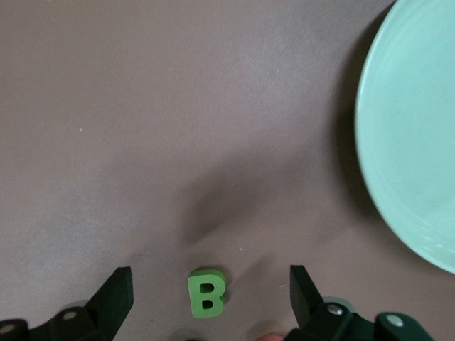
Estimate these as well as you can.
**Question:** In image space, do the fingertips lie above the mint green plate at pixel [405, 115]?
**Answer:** No.

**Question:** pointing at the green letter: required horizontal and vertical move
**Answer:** Left 5 millimeters; down 22 millimeters.

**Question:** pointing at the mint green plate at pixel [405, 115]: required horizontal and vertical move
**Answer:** Right 123 millimeters; up 94 millimeters.

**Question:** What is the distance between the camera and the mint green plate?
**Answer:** 173 millimeters.

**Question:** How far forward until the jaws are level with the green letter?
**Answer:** 26 millimeters.

